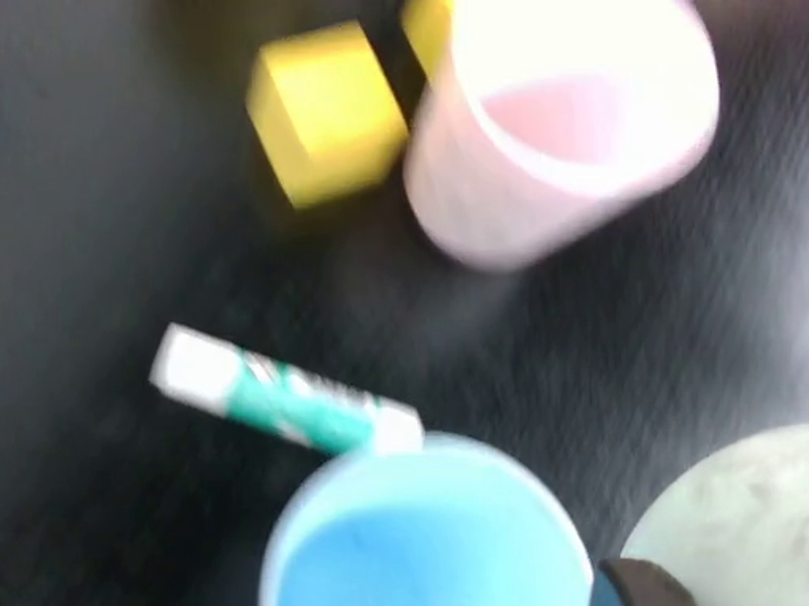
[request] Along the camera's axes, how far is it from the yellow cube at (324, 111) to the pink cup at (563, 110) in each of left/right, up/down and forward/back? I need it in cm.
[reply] 8.0 right / 0.5 up / 1.6 forward
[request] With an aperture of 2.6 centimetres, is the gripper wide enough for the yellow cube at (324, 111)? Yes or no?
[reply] no
